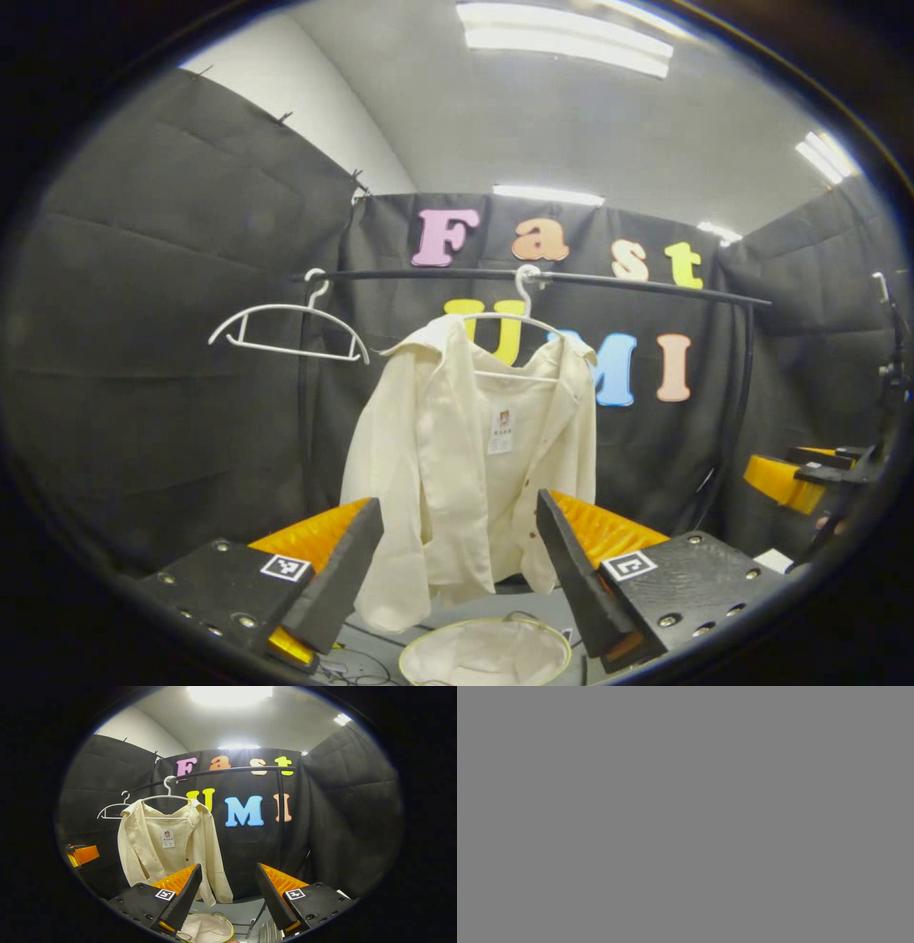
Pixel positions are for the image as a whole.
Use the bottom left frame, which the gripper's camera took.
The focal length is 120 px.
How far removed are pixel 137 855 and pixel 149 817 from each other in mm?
188

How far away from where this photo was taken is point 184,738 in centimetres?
172.0

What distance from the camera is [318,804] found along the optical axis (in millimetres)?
790

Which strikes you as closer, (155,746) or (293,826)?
(293,826)

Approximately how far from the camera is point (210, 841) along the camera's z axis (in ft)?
1.646

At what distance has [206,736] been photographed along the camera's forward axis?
177.3 cm

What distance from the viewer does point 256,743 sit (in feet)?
6.803

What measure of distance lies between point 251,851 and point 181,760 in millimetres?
1380

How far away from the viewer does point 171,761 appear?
3.705 feet

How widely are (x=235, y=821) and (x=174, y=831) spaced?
65.5cm

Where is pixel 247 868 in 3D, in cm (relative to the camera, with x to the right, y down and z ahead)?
(17.3, 56.5, 100.3)

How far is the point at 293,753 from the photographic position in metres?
1.001

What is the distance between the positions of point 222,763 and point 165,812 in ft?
2.785

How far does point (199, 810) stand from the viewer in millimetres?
458

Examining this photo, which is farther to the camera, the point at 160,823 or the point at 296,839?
the point at 296,839

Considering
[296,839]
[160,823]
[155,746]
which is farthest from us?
[155,746]

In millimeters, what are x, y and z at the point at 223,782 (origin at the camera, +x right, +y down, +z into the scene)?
(-67, -385, 1060)
